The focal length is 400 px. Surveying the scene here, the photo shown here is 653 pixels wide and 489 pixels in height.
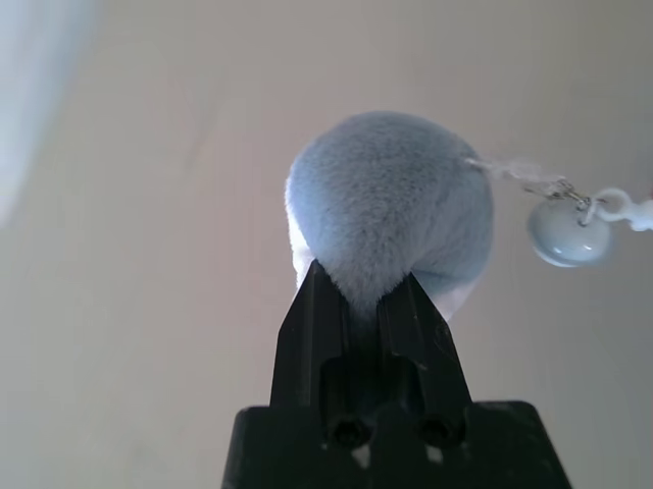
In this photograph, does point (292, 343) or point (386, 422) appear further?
point (292, 343)

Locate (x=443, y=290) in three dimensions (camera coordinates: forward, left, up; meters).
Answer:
(0.120, -0.035, -0.014)

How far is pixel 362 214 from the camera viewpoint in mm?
109

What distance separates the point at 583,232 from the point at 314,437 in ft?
0.477

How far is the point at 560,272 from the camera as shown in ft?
0.567

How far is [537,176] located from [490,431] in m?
0.163

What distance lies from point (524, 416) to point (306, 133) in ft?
0.889

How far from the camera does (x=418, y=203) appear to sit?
112 millimetres

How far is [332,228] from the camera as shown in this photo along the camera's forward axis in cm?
11.0

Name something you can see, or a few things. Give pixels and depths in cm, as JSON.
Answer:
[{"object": "grey plush", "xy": [393, 195], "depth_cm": 11.1}]

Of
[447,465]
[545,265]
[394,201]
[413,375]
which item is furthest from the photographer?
[545,265]

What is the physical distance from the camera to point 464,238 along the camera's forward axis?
12.0cm

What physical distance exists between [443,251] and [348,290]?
0.113 feet

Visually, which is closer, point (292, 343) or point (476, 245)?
point (292, 343)

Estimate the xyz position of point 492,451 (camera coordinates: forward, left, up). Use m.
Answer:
(0.058, -0.024, -0.030)

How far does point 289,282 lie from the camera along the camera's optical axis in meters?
0.268

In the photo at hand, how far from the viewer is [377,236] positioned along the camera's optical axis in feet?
0.350

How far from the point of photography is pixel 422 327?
0.088 metres
